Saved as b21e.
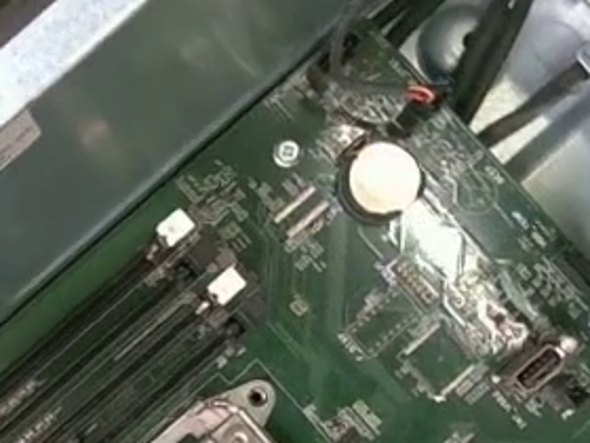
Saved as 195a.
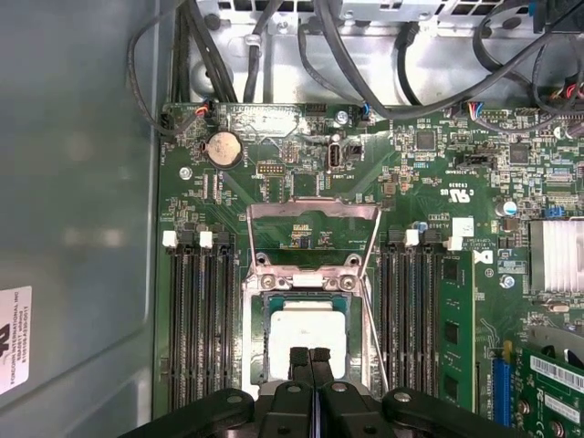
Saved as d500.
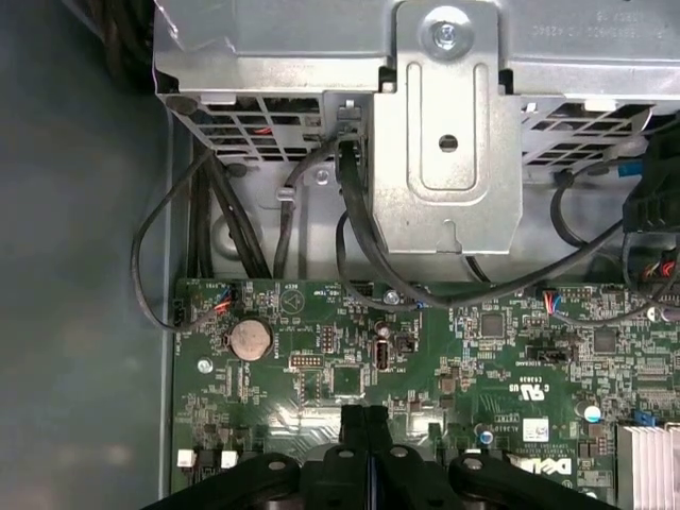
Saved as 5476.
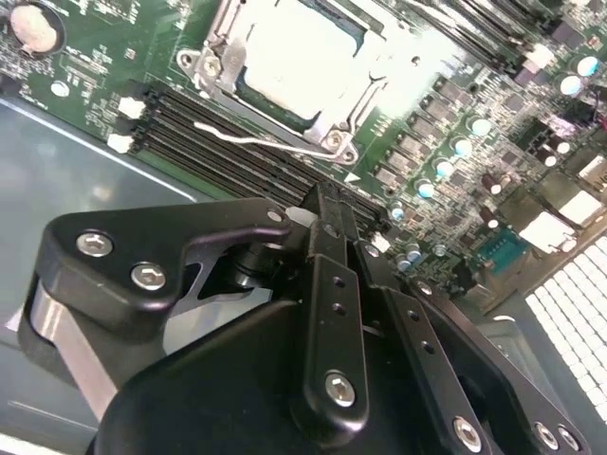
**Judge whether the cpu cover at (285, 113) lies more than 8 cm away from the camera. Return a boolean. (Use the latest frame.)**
true

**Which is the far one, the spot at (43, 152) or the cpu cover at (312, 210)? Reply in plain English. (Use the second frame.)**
Farther: the cpu cover at (312, 210)

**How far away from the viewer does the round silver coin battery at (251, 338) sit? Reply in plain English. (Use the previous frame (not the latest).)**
About 21 cm from the camera.

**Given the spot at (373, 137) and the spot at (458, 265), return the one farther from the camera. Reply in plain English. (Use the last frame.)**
The spot at (458, 265) sits farther back.

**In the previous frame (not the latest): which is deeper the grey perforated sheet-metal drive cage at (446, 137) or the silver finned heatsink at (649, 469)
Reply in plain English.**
Looks like the silver finned heatsink.

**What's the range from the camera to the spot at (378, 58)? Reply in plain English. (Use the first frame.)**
26 cm or so.

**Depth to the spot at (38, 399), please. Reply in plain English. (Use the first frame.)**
Estimated at 22 cm.

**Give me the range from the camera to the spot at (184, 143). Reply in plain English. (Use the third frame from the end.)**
Depth: 22 cm.

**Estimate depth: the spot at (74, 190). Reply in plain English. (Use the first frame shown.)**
Approximately 18 cm.

